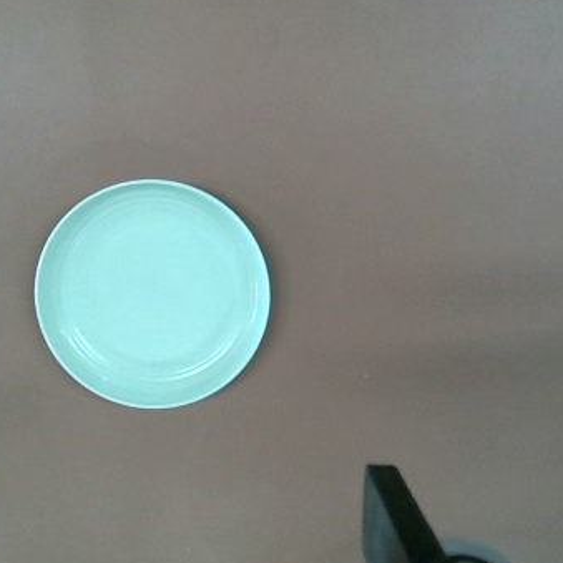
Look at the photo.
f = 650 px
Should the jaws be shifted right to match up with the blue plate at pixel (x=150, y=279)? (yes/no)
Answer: no
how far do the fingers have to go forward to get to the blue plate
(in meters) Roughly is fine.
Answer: 0.40m
